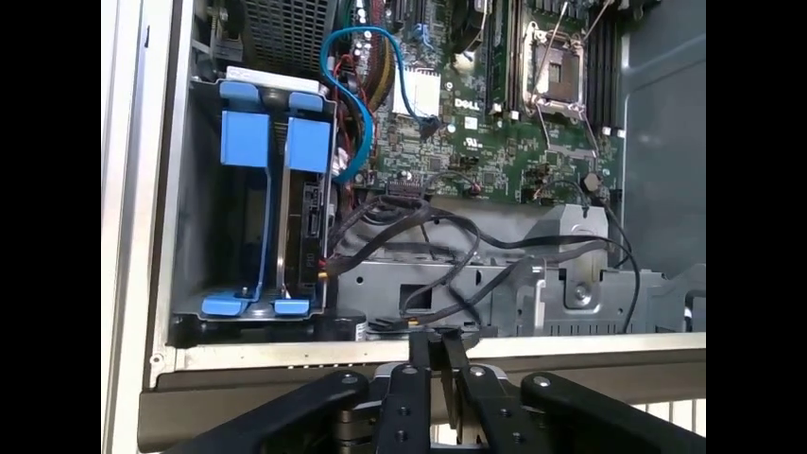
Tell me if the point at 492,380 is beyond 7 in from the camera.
No.

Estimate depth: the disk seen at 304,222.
7.6 in.

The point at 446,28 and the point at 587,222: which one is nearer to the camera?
The point at 587,222.

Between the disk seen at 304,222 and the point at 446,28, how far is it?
10.7 in.

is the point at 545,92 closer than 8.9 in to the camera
No.

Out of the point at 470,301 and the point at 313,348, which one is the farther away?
The point at 470,301.

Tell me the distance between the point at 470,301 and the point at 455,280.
0.7 in.

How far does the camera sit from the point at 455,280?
10.8 in.

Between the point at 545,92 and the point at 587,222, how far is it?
6.4 in.

